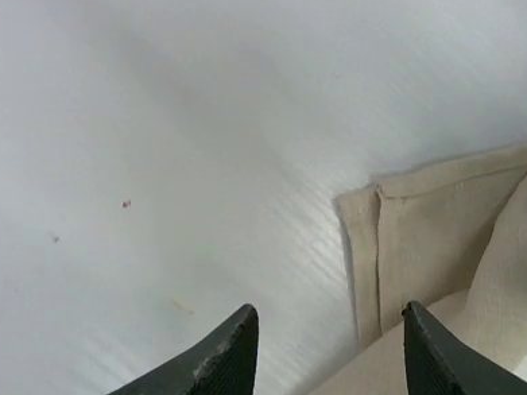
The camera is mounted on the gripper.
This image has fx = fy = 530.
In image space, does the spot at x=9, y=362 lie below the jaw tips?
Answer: Yes.
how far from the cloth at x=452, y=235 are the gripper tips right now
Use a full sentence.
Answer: Measured at the fingertips, my distance to the cloth at x=452, y=235 is 118 millimeters.
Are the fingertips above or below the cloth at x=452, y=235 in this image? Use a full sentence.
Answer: In the image, the fingertips are below the cloth at x=452, y=235.
